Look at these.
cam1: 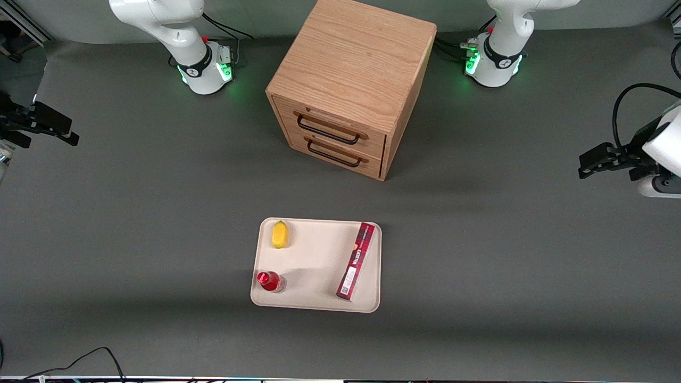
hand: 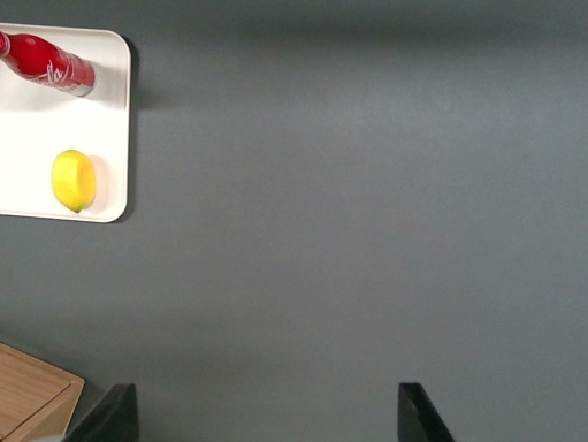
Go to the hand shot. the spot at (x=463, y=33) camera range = 24 in
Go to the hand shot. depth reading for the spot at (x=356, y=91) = 25 in
